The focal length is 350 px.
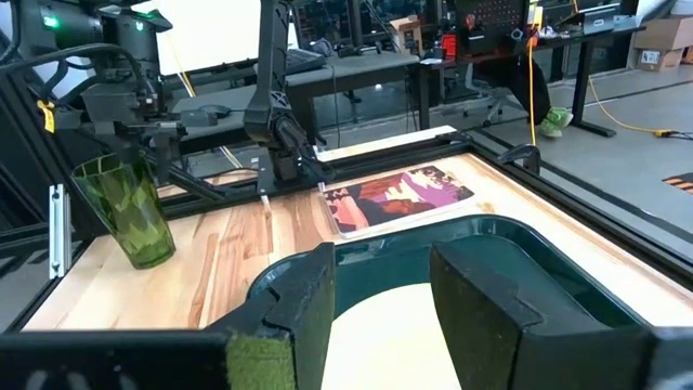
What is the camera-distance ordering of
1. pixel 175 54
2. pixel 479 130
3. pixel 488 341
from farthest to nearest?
pixel 479 130, pixel 175 54, pixel 488 341

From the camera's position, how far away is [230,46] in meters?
2.393

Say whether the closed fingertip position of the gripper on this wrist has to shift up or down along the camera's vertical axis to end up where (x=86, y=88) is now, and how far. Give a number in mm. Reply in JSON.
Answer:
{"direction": "up", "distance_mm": 144}

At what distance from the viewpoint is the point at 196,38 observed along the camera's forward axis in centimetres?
233.1

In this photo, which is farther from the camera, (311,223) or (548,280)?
(311,223)

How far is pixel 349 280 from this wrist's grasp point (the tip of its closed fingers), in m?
0.326

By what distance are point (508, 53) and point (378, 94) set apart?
1478mm

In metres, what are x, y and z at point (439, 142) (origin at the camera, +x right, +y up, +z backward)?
(0.181, 0.114, -0.742)

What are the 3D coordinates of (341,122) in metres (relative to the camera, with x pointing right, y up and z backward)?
(-0.112, 0.723, -3.467)

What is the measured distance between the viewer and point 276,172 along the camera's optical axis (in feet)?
2.156

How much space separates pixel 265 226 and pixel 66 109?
29.4 cm

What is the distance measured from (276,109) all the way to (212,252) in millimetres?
253

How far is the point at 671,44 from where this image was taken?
3.446 meters

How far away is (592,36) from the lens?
93.67 inches

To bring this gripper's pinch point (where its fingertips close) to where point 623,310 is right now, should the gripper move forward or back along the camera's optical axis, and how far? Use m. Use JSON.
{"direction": "forward", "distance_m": 0.205}

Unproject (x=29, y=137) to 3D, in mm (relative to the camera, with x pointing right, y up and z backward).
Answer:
(-483, 88, -519)

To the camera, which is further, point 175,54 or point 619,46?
point 619,46

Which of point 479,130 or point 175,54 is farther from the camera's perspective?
point 479,130

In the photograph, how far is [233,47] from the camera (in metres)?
2.399

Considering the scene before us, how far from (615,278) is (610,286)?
1.6cm

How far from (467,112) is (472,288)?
358.9 cm

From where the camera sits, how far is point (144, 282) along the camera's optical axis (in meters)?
0.477

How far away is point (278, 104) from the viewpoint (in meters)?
0.598

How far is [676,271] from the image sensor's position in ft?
1.194

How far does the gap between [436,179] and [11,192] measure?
2529 millimetres

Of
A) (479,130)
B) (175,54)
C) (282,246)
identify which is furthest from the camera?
(479,130)

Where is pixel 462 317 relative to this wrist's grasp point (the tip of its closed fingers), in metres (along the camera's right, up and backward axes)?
(0.015, -0.010, 0.028)
